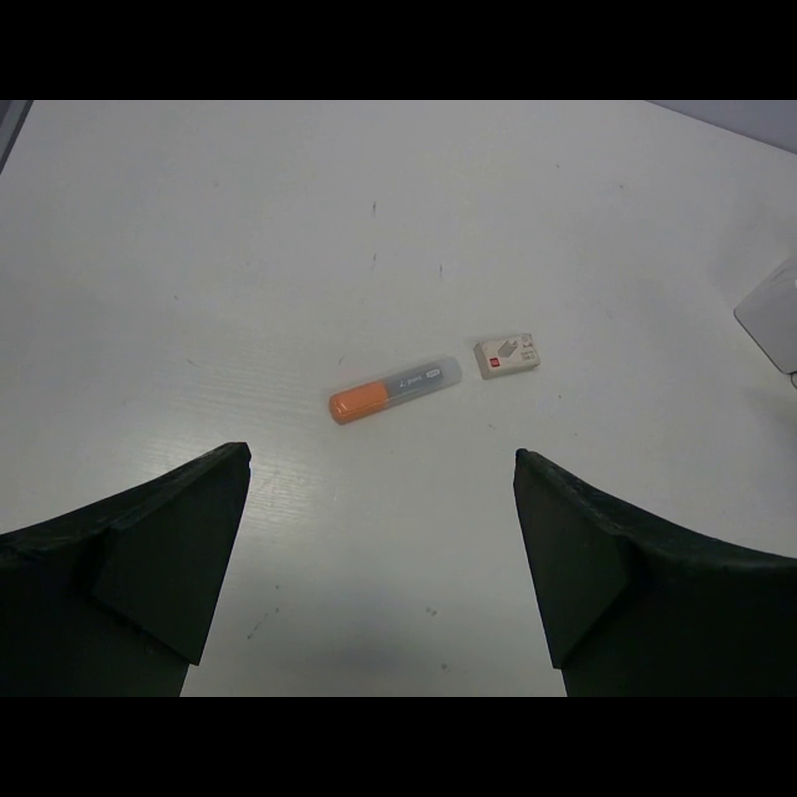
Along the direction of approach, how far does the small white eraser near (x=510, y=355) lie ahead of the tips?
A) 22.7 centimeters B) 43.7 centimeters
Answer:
A
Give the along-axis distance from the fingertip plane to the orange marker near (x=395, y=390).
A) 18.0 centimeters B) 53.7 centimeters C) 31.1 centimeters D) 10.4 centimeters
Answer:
A
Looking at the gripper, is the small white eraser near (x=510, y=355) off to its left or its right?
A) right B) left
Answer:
A
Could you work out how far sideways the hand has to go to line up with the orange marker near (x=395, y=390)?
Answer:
right by 0.2 centimeters
